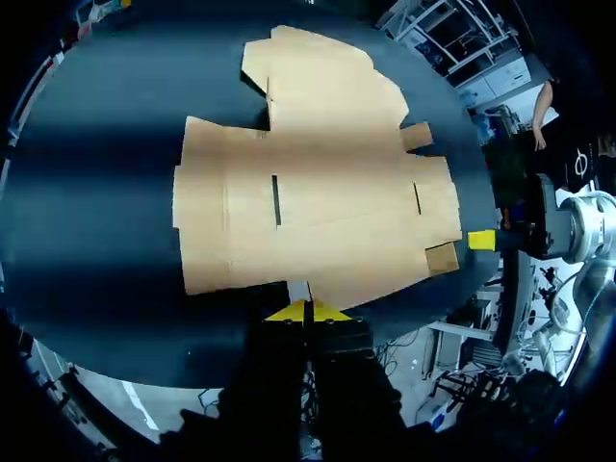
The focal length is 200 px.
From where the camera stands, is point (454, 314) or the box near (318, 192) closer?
The box near (318, 192).

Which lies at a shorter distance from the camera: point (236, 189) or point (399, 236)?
Point (236, 189).

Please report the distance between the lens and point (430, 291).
24.3 cm.

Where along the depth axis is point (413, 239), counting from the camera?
23.3 cm.

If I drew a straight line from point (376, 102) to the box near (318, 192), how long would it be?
18.5 cm.

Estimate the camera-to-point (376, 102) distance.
24.7 cm.

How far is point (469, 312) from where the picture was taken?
134.6 cm.

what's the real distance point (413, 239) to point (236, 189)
21.0 cm.

